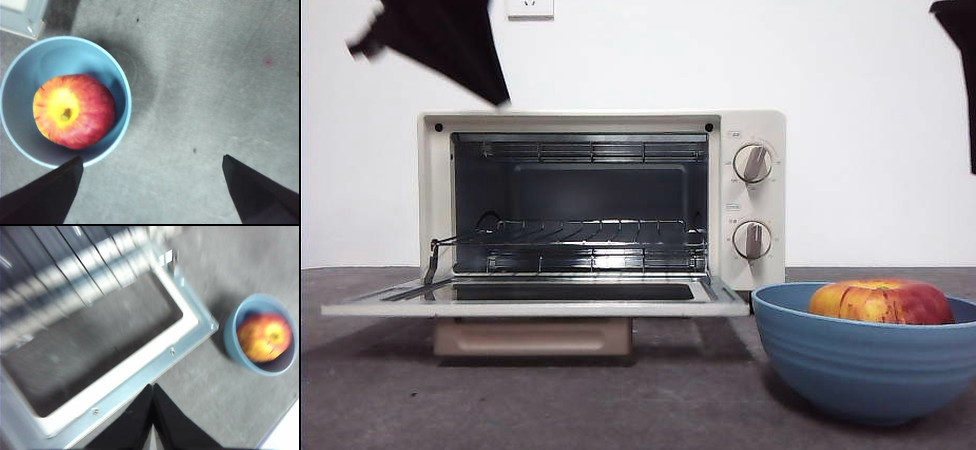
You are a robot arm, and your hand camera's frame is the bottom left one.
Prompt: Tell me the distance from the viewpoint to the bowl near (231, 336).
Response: 31.6 centimetres

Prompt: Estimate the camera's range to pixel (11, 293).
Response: 22.6 centimetres

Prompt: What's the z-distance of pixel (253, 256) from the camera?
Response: 42.7 centimetres

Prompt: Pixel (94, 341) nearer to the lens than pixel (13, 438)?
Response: No

